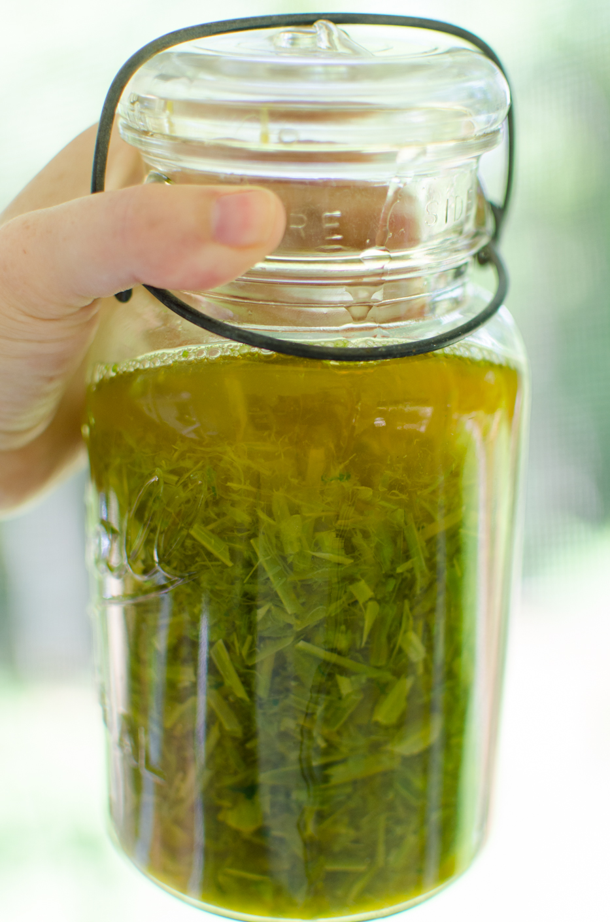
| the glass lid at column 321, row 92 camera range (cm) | 23.1 |
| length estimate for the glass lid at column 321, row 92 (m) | 0.078 |
